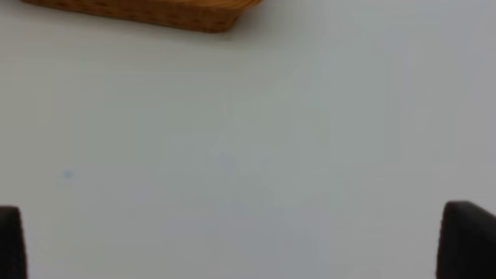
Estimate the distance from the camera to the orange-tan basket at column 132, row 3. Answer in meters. 0.515 m.
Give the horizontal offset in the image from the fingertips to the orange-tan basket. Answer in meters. Left: 0.087 m.
